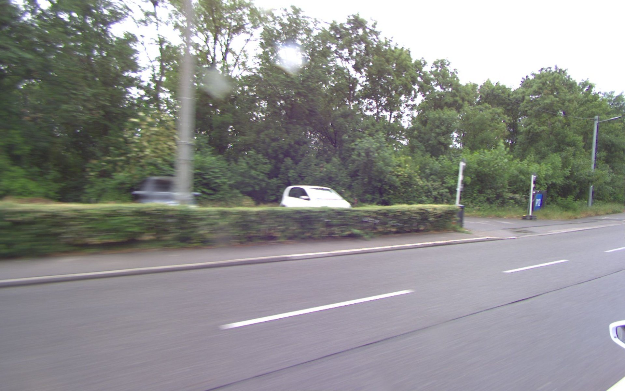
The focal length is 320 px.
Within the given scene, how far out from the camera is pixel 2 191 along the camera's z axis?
53.1 feet

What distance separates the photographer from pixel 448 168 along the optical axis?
2488cm

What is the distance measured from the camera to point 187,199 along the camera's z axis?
8.06 m

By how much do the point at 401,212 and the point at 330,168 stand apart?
11.8m

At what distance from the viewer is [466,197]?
79.4 feet

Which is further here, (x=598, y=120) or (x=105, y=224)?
(x=598, y=120)

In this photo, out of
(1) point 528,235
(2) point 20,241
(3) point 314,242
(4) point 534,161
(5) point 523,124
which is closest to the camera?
(2) point 20,241

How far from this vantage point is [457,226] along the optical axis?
13.3m

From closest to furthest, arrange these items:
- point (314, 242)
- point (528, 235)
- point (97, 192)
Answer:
point (314, 242)
point (528, 235)
point (97, 192)

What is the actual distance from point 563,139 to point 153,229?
38.1 m

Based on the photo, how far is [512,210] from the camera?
23.4m

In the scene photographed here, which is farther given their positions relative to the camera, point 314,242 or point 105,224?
point 314,242

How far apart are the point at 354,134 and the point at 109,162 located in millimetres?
17312

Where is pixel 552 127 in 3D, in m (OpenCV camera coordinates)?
(24.23, -6.85, 32.66)

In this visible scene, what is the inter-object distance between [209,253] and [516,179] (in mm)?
25709

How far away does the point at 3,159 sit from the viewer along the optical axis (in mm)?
16069

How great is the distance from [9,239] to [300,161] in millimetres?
17685

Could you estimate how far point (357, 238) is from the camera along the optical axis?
32.8ft

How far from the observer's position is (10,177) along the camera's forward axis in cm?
1609

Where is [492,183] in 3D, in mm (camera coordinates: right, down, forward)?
(13654, -1056, 24697)

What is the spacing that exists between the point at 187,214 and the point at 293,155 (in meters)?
16.1

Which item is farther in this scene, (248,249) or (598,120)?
(598,120)

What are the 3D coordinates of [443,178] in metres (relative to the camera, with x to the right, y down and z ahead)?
(10.10, -1.47, 25.24)
